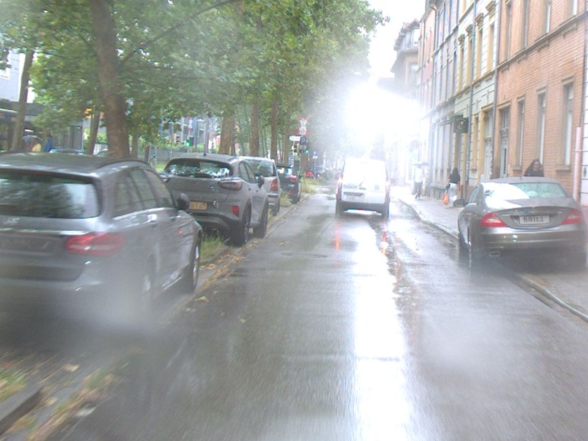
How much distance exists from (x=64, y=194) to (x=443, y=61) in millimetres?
44576

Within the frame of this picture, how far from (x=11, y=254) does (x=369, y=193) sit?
23002mm

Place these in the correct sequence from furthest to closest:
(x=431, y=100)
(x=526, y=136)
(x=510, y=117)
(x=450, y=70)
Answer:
(x=431, y=100), (x=450, y=70), (x=510, y=117), (x=526, y=136)

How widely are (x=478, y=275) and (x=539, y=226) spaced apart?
1149 millimetres

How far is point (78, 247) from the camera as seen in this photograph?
7419 mm

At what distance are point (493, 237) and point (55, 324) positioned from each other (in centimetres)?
816

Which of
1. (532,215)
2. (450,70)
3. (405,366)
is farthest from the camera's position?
(450,70)

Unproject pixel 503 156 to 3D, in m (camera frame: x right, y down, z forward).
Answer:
(7.04, -2.03, 31.64)

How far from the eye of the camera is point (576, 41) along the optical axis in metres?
21.1

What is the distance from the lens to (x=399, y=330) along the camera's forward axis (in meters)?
9.21

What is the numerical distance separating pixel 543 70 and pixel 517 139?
380cm

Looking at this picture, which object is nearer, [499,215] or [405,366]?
[405,366]

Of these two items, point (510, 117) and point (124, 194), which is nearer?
point (124, 194)

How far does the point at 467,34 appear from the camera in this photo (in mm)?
39773

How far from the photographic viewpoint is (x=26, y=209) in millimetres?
7511

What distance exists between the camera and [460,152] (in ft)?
142

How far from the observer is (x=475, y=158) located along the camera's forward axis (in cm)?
3724

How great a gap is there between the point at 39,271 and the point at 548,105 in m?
18.7

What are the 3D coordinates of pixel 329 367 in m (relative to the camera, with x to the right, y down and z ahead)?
(0.27, 1.07, 7.36)

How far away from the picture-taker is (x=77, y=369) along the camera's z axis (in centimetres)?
708

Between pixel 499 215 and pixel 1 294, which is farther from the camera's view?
pixel 499 215

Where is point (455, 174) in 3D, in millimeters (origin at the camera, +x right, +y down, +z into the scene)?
(6671, -1804, 38865)

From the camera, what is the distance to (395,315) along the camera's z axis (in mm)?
9761
